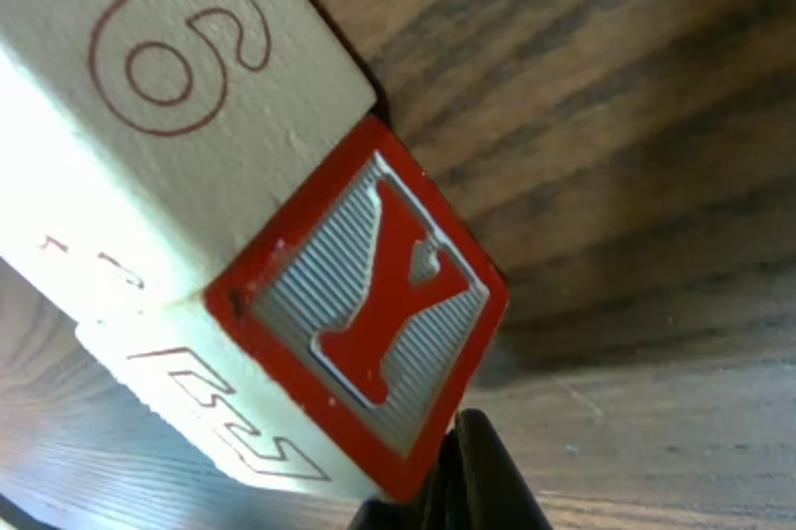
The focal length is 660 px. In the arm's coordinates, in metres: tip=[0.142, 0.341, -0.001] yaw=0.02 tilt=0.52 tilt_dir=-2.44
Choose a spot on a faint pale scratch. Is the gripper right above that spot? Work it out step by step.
Faint pale scratch: pixel (561, 384)
Where the gripper would land: (473, 383)
Offset right in the image ≈ 0.013 m
Offset up in the image ≈ 0.008 m
Image right, in the arm's axes = (cos(yaw), sin(yaw)) = (cos(0.02), sin(0.02)) = (1.000, 0.020)
Image up, in the arm's axes = (-sin(yaw), cos(yaw)) = (-0.020, 1.000)
Move = offset right * image right + offset up * image up = 0.013 * (1.000, 0.020) + 0.008 * (-0.020, 1.000) = (0.013, 0.008) m
Goal = tip + move = (0.142, 0.341) + (0.013, 0.008) = (0.155, 0.349) m
Length of the move = sqrt(0.013^2 + 0.008^2) = 0.015 m
Lined up (within 0.02 m)? 0.015 < 0.02, so yes
